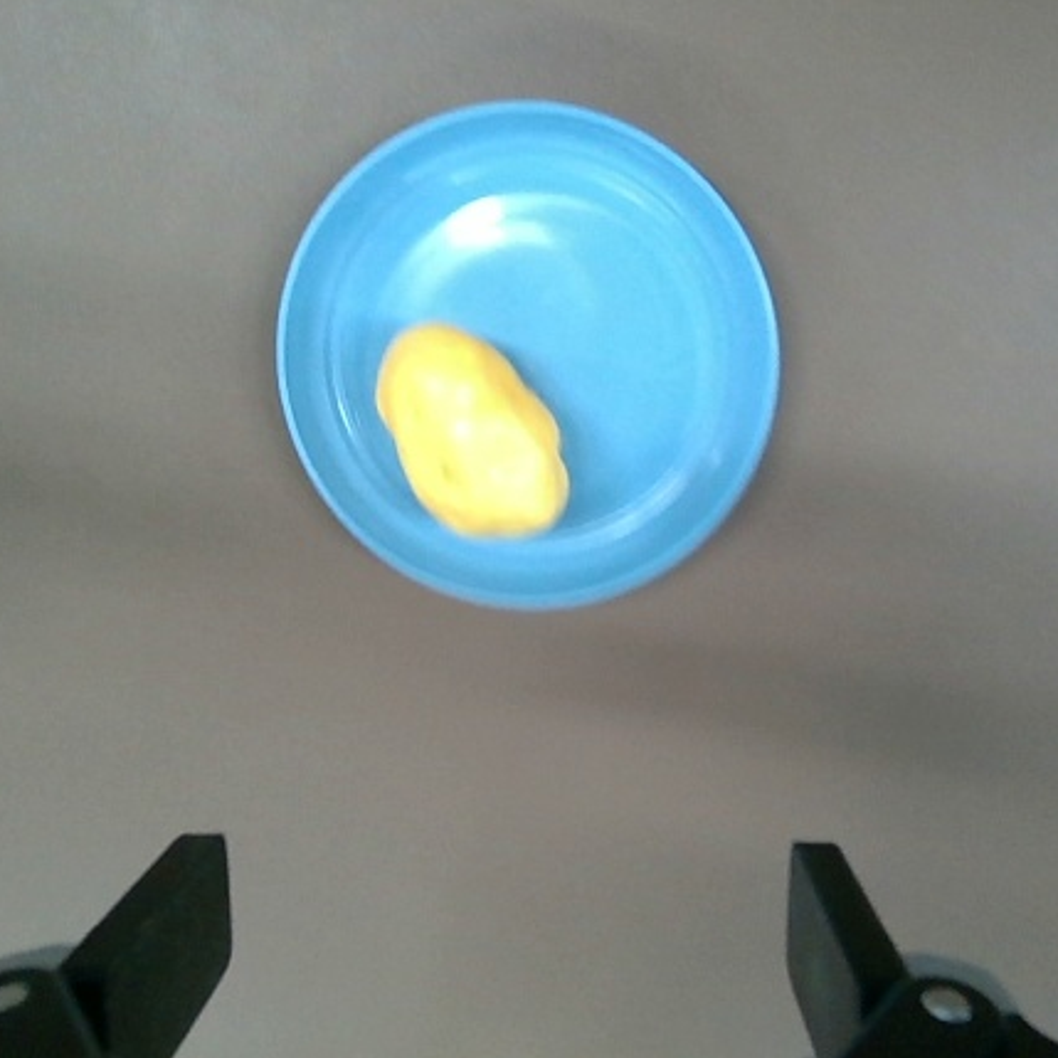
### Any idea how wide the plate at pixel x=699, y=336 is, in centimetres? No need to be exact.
20 centimetres

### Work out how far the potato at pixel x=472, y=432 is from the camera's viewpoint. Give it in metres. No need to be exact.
0.36 metres

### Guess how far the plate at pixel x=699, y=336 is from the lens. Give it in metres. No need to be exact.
0.39 metres

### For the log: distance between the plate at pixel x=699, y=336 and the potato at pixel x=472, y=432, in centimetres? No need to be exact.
10 centimetres

